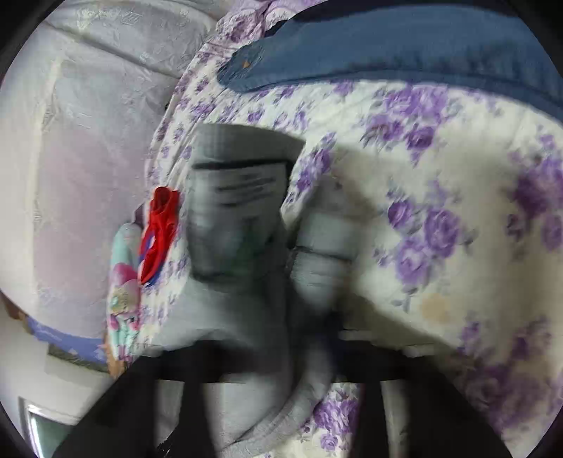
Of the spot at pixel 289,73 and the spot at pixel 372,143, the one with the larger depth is the spot at pixel 289,73.
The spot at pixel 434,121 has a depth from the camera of 92 millimetres.
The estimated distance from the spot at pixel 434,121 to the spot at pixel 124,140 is 813 millimetres.
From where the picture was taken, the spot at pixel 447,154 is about 84 millimetres away.
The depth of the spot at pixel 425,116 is 96 millimetres.
